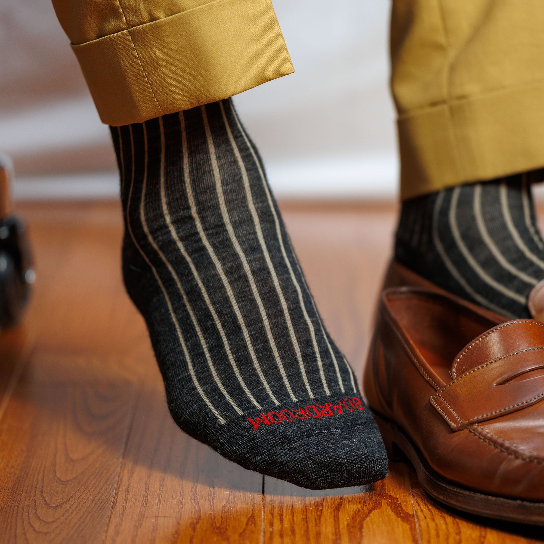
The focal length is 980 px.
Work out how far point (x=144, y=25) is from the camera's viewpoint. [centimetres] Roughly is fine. It's roughly 48 centimetres from the lens.
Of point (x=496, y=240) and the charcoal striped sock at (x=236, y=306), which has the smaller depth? The nearer one is the charcoal striped sock at (x=236, y=306).
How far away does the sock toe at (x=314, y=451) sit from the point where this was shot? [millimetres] Approximately 484 millimetres.
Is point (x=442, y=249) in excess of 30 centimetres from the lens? Yep
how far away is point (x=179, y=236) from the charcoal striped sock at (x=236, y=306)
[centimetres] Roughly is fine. About 5 centimetres apart.
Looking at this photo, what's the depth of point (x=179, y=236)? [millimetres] 538 millimetres, roughly.
